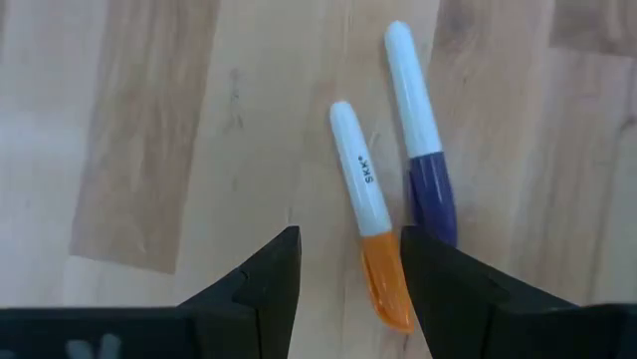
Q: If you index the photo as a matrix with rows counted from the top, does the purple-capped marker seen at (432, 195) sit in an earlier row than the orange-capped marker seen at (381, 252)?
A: Yes.
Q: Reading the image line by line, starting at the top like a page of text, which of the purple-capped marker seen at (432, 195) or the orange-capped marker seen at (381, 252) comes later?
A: The orange-capped marker.
